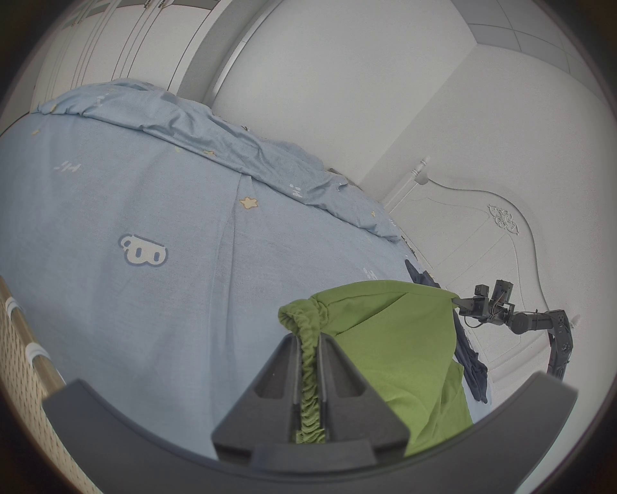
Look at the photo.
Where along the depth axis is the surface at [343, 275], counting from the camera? 30.3 cm
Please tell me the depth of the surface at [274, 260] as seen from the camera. 22.7 cm
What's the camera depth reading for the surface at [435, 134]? 100.5 cm
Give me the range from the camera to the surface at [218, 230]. 19.9 cm
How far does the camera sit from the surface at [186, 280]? 13.4 cm
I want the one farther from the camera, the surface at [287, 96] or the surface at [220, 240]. The surface at [287, 96]
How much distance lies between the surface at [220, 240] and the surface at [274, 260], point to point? 7.7 cm
